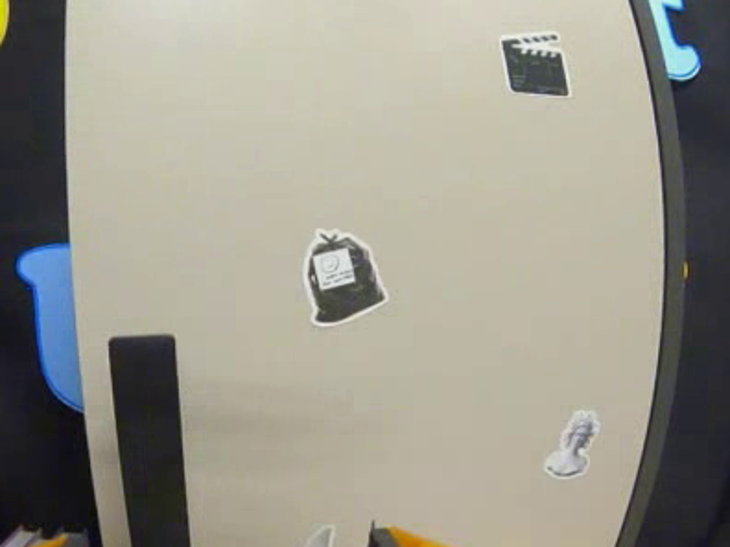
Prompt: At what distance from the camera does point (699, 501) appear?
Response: 964 mm

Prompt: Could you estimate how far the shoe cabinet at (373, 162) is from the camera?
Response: 311 mm

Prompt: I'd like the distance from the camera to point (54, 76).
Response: 751 mm

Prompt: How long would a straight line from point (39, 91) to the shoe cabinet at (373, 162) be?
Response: 683 mm

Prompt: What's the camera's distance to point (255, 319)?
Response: 300 mm

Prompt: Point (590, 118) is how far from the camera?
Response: 346 mm

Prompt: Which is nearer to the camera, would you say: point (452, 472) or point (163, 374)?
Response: point (163, 374)

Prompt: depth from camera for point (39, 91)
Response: 749 mm

